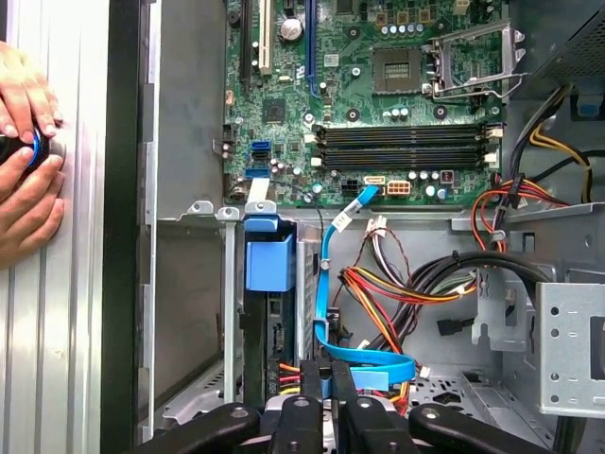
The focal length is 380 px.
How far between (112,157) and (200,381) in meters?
0.163

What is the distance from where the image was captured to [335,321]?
308 mm

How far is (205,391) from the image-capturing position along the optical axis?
245 millimetres

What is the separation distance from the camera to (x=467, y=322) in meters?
0.321

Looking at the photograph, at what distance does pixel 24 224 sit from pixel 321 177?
30.3 cm

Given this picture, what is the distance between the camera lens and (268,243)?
20.0 cm

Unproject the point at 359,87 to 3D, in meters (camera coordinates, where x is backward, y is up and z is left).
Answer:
(-0.333, 0.129, -0.051)

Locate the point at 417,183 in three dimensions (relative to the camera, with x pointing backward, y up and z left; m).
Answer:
(-0.322, 0.041, -0.099)

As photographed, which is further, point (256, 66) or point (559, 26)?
point (256, 66)

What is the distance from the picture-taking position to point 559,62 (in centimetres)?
25.4

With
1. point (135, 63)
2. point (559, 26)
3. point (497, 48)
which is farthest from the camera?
point (497, 48)

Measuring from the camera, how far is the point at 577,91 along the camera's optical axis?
0.303 meters

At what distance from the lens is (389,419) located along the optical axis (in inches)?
4.02

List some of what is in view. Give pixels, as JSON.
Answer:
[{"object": "flat blue data cable", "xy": [326, 285]}]

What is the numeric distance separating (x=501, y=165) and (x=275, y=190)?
196 millimetres

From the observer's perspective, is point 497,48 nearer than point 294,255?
No

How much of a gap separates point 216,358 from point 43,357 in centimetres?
21.5

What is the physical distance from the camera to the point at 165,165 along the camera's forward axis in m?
0.261
